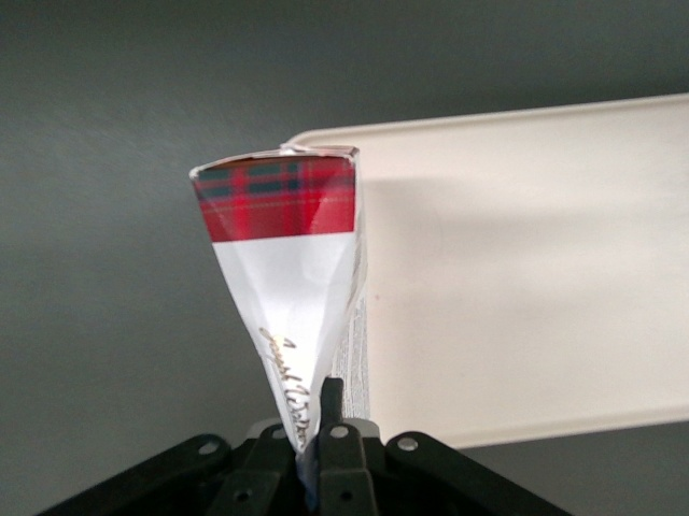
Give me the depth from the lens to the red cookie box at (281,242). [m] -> 0.121 m
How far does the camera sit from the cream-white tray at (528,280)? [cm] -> 33.2 cm
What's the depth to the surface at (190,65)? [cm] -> 29.2 cm
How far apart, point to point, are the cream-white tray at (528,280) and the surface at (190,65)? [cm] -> 30.0 cm
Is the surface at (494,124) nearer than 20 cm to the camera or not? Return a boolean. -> false
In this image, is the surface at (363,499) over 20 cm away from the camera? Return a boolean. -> false
